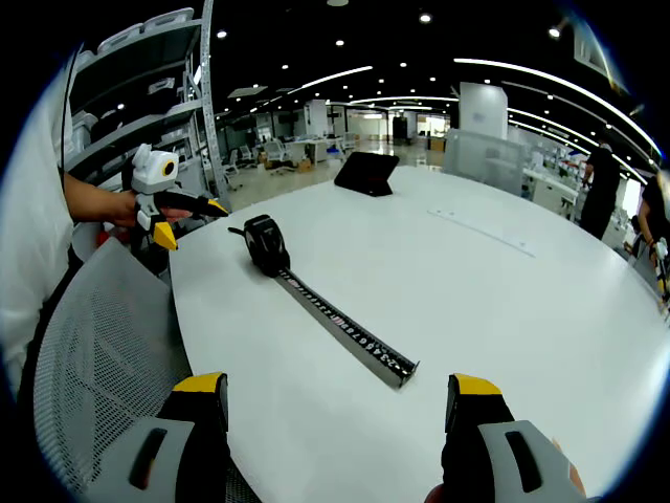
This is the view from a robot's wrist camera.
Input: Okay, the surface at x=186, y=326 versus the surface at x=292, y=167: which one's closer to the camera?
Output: the surface at x=186, y=326
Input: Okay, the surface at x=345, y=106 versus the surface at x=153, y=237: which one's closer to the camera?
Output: the surface at x=153, y=237
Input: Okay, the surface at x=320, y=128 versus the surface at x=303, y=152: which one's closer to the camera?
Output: the surface at x=303, y=152
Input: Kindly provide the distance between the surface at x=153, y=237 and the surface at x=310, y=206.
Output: approximately 0.43 metres
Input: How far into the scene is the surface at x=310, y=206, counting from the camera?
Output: approximately 0.59 metres
